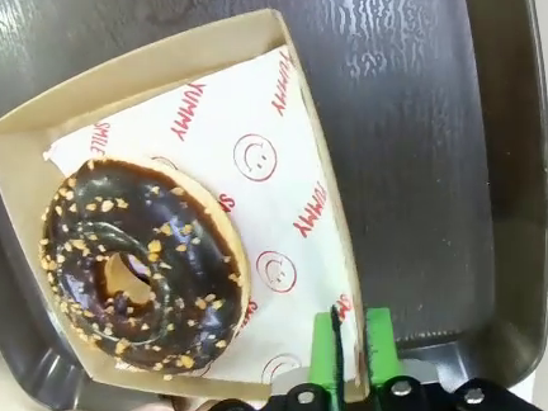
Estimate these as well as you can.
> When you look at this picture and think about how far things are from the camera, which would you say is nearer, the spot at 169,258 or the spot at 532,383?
the spot at 169,258
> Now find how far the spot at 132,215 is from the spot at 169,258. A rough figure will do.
2 cm
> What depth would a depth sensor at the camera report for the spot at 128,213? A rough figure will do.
16 cm
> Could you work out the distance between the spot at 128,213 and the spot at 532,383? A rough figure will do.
47 cm
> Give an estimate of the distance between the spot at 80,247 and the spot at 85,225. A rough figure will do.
1 cm
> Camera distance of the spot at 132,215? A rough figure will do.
16 cm
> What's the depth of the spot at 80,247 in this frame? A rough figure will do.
17 cm
